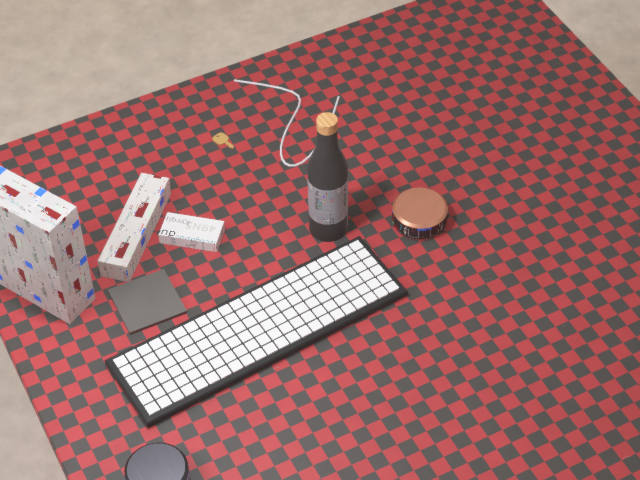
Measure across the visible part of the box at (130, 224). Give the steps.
Physical size ≈ 5.4 cm
Endpoints: (118, 219), (151, 234)
Apparent size = √((151 - 118)² + (234 - 219)²) = 36 px
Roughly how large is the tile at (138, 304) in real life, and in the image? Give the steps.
Physical size ≈ 9.0 cm
Endpoints: (118, 312), (175, 290)
Apparent size = √((175 - 118)² + (312 - 290)²) = 61 px
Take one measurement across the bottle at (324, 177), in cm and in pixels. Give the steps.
Physical size ≈ 5.7 cm
Endpoints: (308, 177), (347, 177)
Apparent size = 347 - 308 = 39 px
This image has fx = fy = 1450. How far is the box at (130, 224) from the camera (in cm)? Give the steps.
Depth = focal length × physical size / apparent size = 1450 × 5.4 / 36 = 217.5 cm
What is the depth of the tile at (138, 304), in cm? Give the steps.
Depth = focal length × physical size / apparent size = 1450 × 9.0 / 61 = 213.9 cm
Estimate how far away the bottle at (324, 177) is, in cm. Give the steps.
Depth = focal length × physical size / apparent size = 1450 × 5.7 / 39 = 211.9 cm
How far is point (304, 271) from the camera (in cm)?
215.4
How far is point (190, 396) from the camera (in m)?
2.012
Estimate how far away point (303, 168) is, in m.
2.318
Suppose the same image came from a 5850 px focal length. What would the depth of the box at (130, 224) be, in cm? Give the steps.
Depth = focal length × physical size / apparent size = 5850 × 5.4 / 36 = 877.5 cm
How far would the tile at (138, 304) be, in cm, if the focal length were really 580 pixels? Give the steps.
Depth = focal length × physical size / apparent size = 580 × 9.0 / 61 = 85.6 cm
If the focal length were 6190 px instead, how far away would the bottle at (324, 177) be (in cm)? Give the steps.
Depth = focal length × physical size / apparent size = 6190 × 5.7 / 39 = 904.7 cm
